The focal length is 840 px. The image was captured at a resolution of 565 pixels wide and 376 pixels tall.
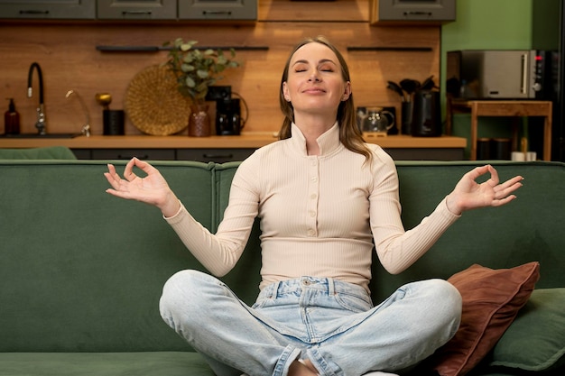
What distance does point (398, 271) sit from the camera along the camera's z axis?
2156mm

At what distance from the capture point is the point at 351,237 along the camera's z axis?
7.29ft

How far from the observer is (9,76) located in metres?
5.14

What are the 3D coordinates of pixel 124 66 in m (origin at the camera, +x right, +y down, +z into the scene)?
(-0.97, -0.75, 5.15)

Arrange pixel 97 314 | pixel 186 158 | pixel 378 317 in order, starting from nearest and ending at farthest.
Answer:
pixel 378 317
pixel 97 314
pixel 186 158

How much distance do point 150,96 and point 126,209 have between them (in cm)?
288

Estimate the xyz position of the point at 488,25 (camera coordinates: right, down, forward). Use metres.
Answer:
(1.27, -1.00, 5.17)

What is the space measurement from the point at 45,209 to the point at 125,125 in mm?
2938

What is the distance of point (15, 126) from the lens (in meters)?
5.07

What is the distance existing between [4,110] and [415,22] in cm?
255

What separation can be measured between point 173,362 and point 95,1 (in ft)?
10.5

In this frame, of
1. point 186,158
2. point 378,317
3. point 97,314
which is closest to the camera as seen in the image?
point 378,317

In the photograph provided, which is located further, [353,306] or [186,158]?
[186,158]

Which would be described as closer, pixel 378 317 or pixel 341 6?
pixel 378 317

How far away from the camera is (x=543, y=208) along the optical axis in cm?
232

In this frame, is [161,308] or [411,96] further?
[411,96]

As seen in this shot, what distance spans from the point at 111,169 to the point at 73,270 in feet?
1.07

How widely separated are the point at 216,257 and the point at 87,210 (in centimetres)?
40

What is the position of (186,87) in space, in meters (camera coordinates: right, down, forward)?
(-0.56, -0.58, 4.86)

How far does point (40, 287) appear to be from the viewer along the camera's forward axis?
224 centimetres

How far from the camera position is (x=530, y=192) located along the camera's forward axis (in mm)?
2324

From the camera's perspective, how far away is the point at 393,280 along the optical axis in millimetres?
2285

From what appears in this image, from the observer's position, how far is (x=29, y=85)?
496cm
